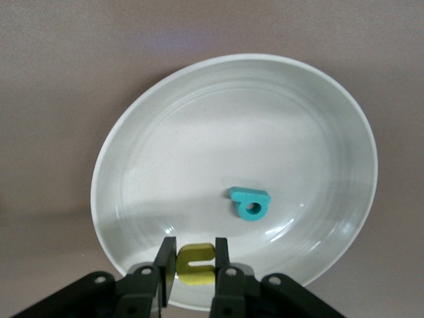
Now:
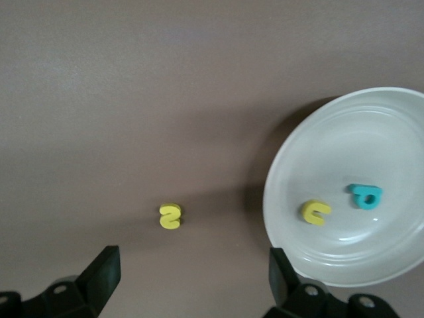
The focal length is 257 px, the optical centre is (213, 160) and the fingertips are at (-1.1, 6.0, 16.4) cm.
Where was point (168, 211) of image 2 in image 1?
out of view
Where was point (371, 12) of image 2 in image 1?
out of view
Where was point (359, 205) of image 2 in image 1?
[240, 216]
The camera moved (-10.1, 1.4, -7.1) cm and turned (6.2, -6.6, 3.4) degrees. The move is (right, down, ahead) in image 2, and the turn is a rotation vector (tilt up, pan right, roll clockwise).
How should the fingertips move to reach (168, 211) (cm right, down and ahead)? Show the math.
Match in image 1: out of view, so can't triangulate
Estimated depth ≈ 24.5 cm
Right of the camera = (x - centre x) × depth / focal length = (168 - 213) × 24.5 / 257 = -4.3 cm
Down from the camera = (y - centre y) × depth / focal length = (211 - 160) × 24.5 / 257 = 4.9 cm
From the fingertips = (right, down, depth) - fingertips = (-4.3, 4.9, 24.5) - (-1.1, 6.0, 16.4) = (-3.2, -1.1, 8.1) cm
Would the fingertips close on that exact spot? no
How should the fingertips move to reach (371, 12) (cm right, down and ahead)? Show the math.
Match in image 1: out of view, so can't triangulate
Estimated depth ≈ 21.8 cm
Right of the camera ≈ 13.5 cm
Down from the camera ≈ -12.7 cm
From the fingertips = (right, down, depth) - fingertips = (13.5, -12.7, 21.8) - (-1.1, 6.0, 16.4) = (14.6, -18.7, 5.4) cm
Would the fingertips close on that exact spot? no
